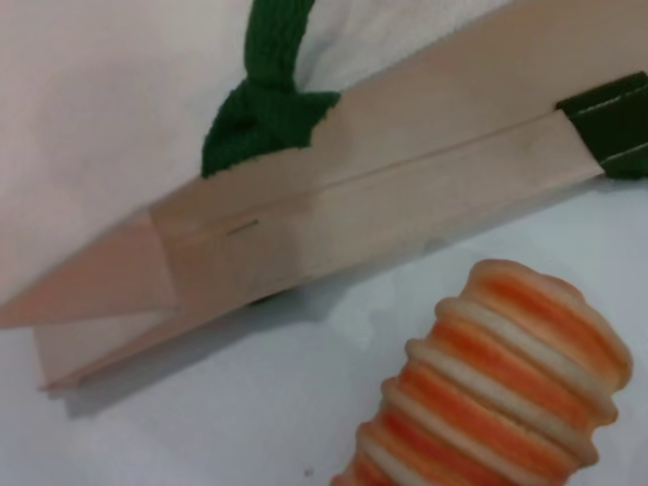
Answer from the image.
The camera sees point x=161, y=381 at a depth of 0.198 meters.
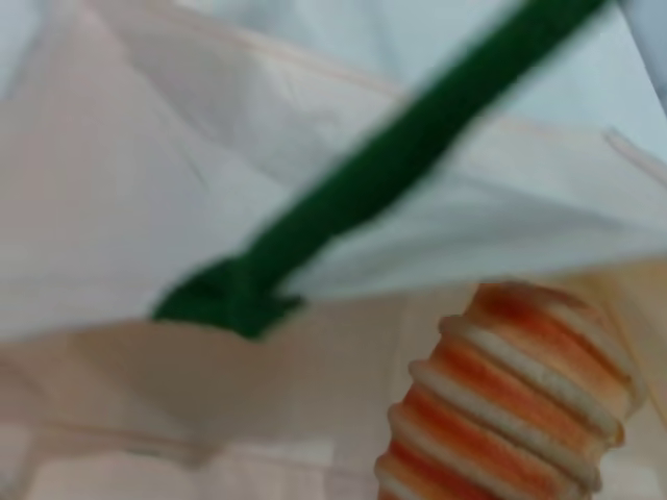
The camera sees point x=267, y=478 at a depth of 0.266 meters.
